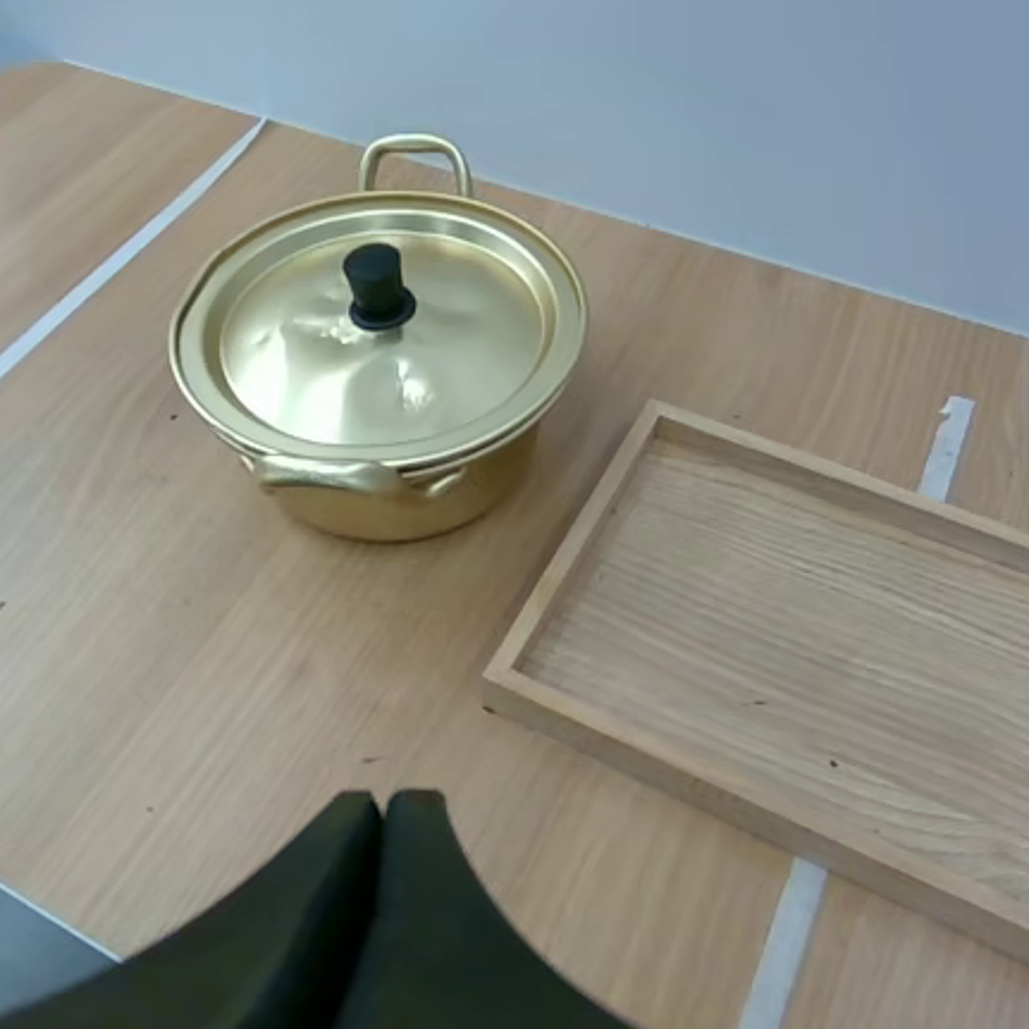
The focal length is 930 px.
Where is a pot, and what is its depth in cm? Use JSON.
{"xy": [373, 454], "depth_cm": 33.8}
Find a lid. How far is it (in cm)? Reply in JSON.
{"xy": [438, 347], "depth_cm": 36.8}
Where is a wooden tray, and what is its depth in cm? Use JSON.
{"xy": [891, 691], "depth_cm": 35.3}
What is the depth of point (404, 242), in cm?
41.6
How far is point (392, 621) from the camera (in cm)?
38.7
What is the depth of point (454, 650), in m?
0.378
